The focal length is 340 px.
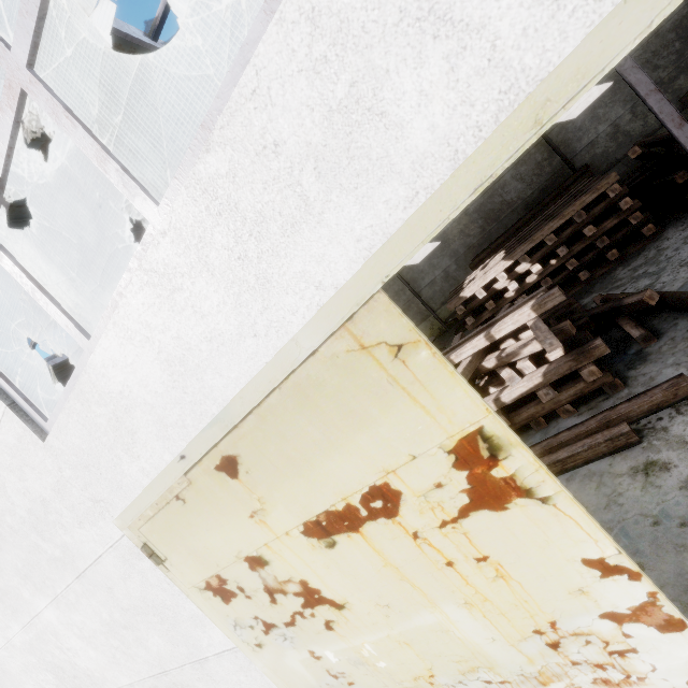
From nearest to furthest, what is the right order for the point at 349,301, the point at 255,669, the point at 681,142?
the point at 349,301, the point at 255,669, the point at 681,142

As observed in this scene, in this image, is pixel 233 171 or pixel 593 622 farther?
pixel 593 622

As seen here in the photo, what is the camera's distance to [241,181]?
1.44m

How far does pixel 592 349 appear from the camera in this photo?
5.51 m

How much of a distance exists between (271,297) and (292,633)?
2.45 meters

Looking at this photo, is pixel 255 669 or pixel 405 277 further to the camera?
pixel 405 277

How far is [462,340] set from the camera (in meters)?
7.29

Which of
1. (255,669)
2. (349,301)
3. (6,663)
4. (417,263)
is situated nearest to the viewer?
(349,301)

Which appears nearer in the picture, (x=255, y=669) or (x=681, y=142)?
(x=255, y=669)

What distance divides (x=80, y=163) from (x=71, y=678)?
7.21 metres

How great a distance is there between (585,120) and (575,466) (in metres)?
14.4

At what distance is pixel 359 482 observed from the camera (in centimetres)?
176

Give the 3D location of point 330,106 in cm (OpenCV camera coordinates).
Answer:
(-5, -85, 123)

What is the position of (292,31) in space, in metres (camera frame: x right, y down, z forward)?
(-0.18, -1.08, 1.19)

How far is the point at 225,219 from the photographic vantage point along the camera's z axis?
5.00 feet

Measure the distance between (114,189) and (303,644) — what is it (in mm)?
6949

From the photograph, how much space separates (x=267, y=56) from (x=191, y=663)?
4717 mm

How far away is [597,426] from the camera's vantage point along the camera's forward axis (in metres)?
5.10

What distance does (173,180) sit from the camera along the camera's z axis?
1.61 metres

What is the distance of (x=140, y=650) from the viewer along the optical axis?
3582mm

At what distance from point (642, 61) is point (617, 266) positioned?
9.00 meters

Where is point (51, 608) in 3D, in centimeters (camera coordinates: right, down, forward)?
(-341, 309, 401)

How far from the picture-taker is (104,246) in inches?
272
